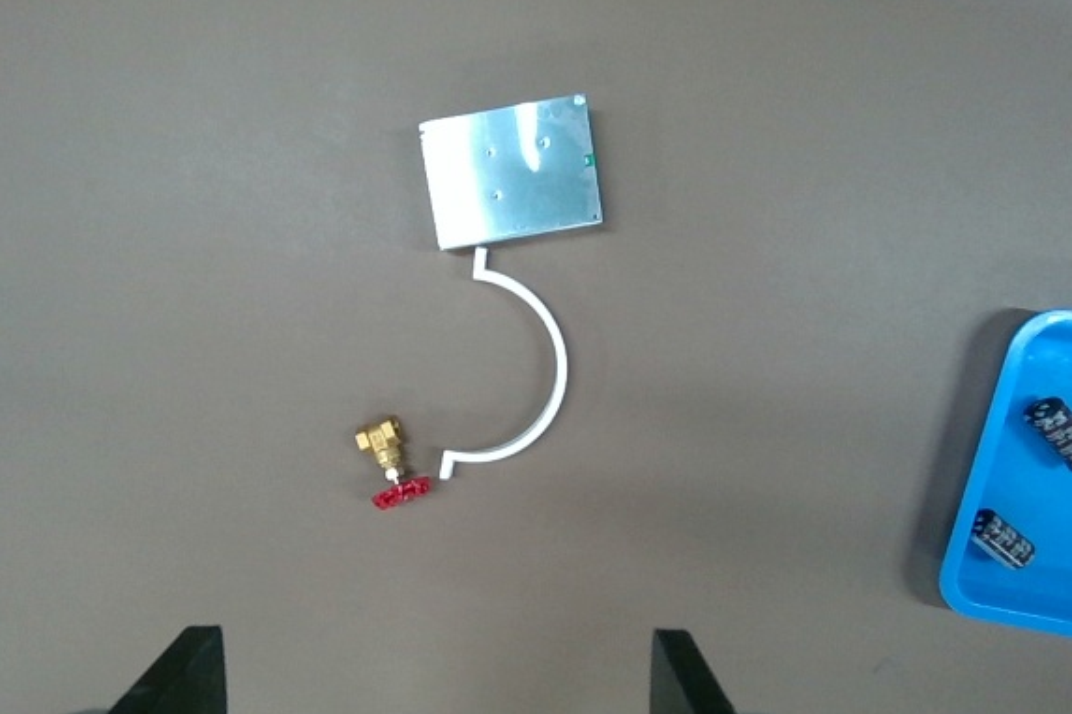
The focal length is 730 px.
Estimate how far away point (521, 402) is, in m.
0.632
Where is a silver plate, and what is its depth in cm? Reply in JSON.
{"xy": [511, 171], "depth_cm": 56.3}
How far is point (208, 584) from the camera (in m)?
0.678
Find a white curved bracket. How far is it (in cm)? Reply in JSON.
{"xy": [511, 447], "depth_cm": 62.2}
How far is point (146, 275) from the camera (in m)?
0.632
